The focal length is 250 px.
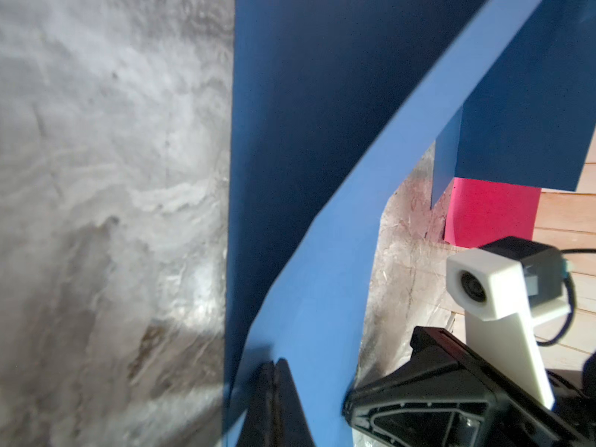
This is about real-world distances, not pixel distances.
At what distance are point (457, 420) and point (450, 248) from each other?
0.284 meters

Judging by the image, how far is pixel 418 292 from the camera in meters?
0.281

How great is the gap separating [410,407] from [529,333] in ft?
0.253

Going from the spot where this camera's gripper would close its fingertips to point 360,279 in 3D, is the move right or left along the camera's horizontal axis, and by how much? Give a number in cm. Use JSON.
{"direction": "right", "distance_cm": 4.4}

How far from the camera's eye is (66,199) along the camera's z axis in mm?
43

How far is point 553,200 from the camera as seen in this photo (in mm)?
533

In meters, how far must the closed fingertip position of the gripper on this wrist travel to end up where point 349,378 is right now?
0.090

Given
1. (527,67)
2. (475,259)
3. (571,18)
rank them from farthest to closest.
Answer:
(527,67) → (571,18) → (475,259)

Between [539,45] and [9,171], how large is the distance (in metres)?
0.355

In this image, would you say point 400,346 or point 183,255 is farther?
point 400,346

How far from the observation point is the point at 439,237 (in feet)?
1.055

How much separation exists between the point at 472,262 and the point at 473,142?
0.666 ft

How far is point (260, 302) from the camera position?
84 millimetres

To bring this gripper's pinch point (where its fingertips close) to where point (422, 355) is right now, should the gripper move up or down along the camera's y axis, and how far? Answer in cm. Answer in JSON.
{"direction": "down", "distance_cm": 3.7}

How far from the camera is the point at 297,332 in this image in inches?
4.21

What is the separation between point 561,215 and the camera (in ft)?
1.740

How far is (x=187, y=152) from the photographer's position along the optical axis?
5.9 centimetres

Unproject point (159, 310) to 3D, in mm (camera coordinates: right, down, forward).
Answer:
(-34, 20, 59)

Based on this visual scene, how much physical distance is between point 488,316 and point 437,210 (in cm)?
15.8

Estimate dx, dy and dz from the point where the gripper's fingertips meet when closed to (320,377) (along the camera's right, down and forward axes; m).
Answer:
(0.020, 0.023, 0.035)

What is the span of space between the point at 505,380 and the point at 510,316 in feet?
0.137

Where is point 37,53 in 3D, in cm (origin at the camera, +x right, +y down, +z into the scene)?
(-4.3, -2.6, 3.7)

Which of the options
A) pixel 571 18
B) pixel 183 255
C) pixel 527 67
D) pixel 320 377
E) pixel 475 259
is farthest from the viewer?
pixel 527 67

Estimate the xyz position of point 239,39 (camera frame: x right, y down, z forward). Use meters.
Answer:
(-0.016, -0.045, 0.064)

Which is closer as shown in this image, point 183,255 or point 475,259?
point 183,255

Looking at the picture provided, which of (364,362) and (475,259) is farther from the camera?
(364,362)

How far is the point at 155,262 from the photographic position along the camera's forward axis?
56 millimetres
